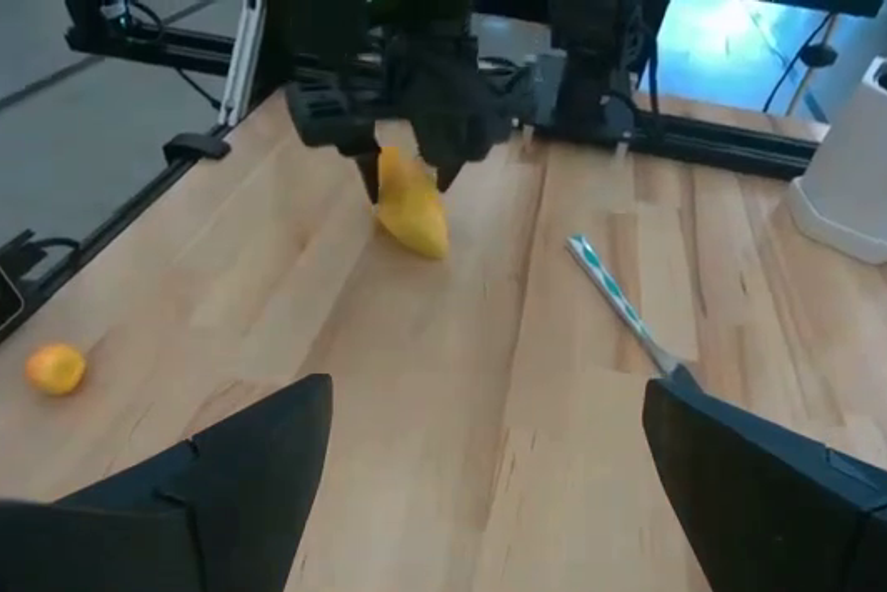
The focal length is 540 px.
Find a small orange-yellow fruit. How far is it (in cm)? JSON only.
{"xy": [57, 361], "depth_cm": 31.9}
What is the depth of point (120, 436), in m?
0.316
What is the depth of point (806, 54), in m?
1.044
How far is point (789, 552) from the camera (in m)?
0.068
